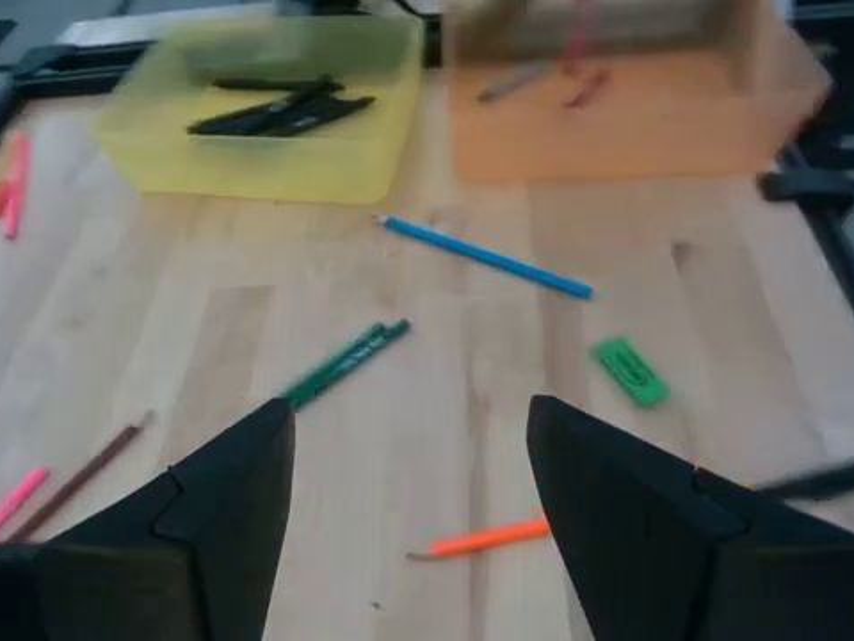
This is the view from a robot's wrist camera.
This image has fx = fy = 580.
Placing a thin print of this photo face up on a lightbox and looking down, which side would the orange bin at (691, 134) appear on: left or right?
right
If you ran np.flipud on the photo, which side would the orange bin at (691, 134) appear on, left or right?
right
